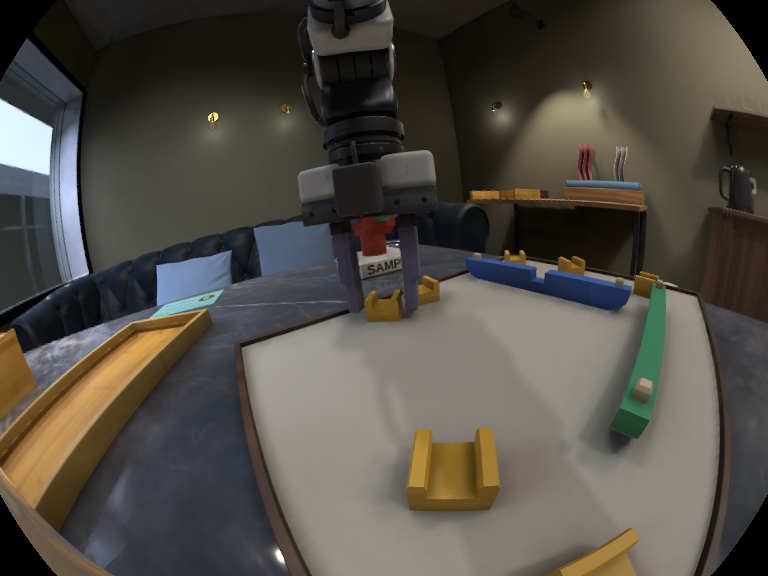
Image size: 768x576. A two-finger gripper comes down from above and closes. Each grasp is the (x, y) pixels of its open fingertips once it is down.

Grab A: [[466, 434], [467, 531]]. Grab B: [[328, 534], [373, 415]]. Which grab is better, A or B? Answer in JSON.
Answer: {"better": "A", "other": "misses"}

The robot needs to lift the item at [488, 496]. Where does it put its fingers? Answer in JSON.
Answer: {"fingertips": [[383, 475], [518, 473]]}

